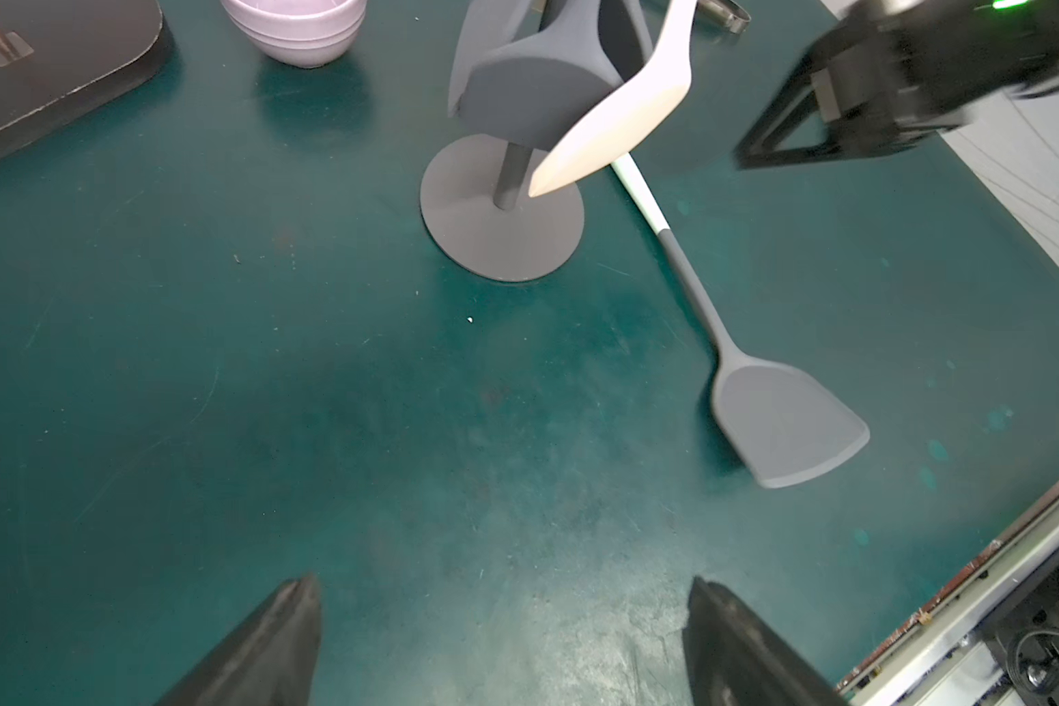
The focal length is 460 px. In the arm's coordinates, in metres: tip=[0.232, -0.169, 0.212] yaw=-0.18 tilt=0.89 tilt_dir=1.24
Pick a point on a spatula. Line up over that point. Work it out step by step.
Spatula: pixel (793, 433)
Where the gripper would land: (443, 580)
Error right in the image ≈ 0.239 m
Error up in the image ≈ 0.084 m
Image right, in the arm's axes = (cos(yaw), sin(yaw)) = (cos(-0.18), sin(-0.18)) = (0.984, -0.179)
Image up, in the arm's axes = (-sin(yaw), cos(yaw)) = (0.179, 0.984)
Move = error right × image right + error up × image up = 0.239 × (0.984, -0.179) + 0.084 × (0.179, 0.984) = (0.250, 0.040) m
Target = tip + move = (0.232, -0.169) + (0.250, 0.040) = (0.482, -0.129) m
Distance to move = √(0.250² + 0.040²) = 0.253 m
Lined up before the move (within 0.02 m)? 0.253 ≥ 0.02, so no
